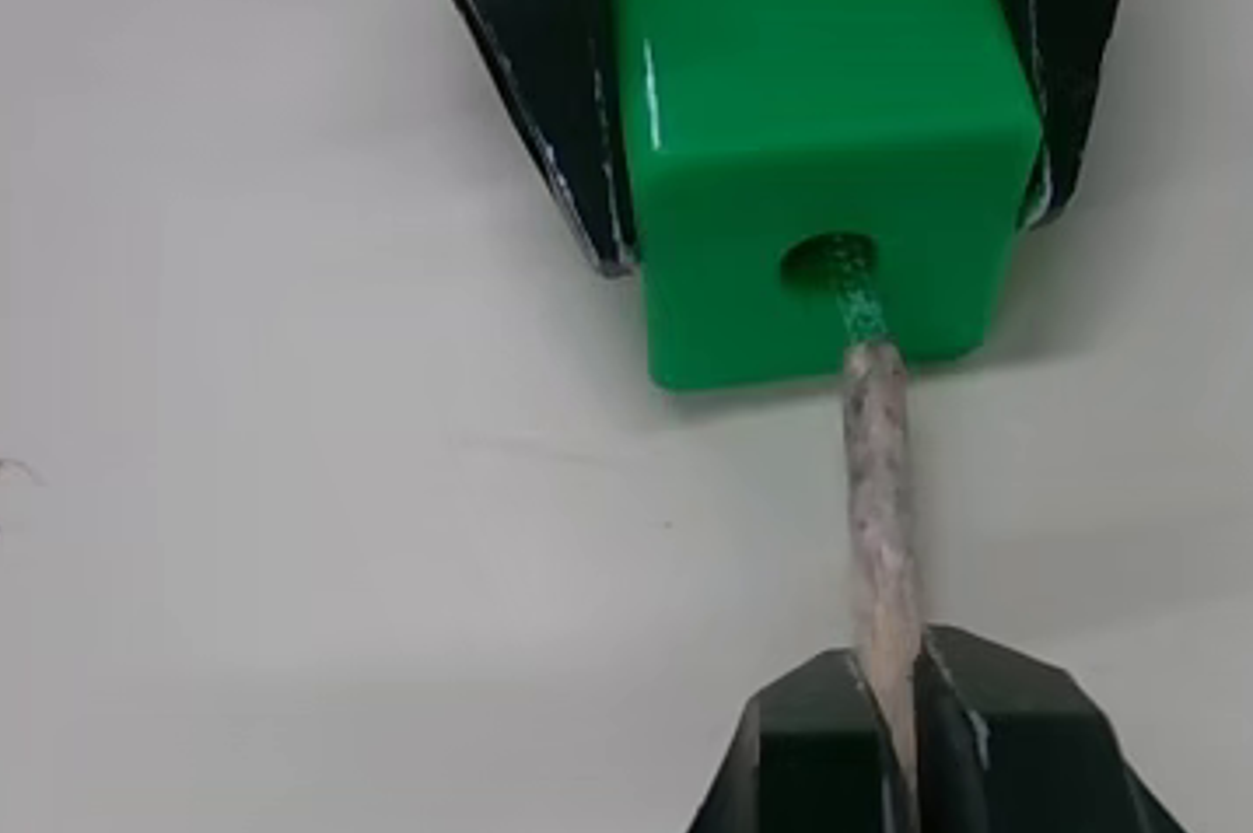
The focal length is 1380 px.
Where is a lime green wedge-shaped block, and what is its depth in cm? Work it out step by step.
Position in the image: (824, 89)
Endpoints: (627, 132), (1027, 86)
Span in pixels = √((1027 − 627)² + (132 − 86)²) = 403 px
Actual span ≈ 2.8 cm
Distance = focal length × actual span ÷ span in pixels = 1380 × 2.8 ÷ 403 = 9.6 cm
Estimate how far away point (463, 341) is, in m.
0.12
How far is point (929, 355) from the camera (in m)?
0.12
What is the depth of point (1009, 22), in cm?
10.4
